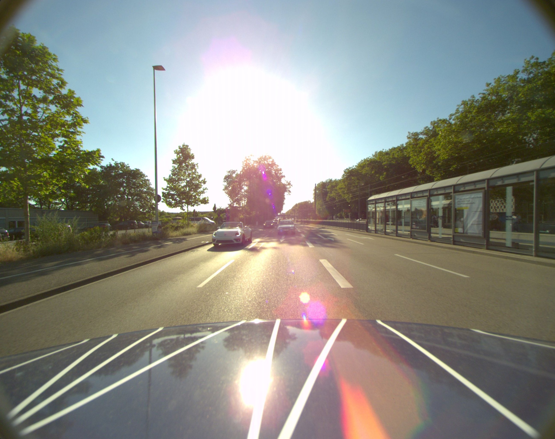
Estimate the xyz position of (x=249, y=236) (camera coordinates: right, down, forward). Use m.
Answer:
(-2.05, 1.06, 13.73)

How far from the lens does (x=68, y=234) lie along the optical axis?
29.0 ft

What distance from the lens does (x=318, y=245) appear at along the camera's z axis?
454 inches

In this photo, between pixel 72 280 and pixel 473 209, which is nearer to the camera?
pixel 72 280

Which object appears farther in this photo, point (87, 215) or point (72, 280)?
point (87, 215)

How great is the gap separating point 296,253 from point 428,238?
23.5 feet

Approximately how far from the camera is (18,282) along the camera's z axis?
5.03m

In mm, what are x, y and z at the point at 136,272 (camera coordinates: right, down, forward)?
(-4753, 1692, 6505)

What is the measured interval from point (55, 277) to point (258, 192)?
3876 centimetres

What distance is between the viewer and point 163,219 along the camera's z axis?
58.8 meters

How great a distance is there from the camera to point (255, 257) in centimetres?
856

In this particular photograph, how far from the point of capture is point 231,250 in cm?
1040

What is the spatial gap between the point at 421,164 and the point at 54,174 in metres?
38.4

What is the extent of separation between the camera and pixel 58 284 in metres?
4.93

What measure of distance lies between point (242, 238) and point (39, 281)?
25.2ft

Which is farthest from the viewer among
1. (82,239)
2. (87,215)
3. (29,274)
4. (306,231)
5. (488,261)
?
(87,215)

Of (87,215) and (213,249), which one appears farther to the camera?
(87,215)

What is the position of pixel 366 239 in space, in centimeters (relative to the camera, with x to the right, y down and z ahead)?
(619, 128, 1367)

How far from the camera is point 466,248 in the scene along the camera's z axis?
27.1ft

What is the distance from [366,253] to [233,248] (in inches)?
276

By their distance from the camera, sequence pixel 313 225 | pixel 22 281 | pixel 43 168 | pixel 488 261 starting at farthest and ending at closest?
pixel 313 225
pixel 43 168
pixel 488 261
pixel 22 281

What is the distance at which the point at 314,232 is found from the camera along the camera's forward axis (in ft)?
69.4

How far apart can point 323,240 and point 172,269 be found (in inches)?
404
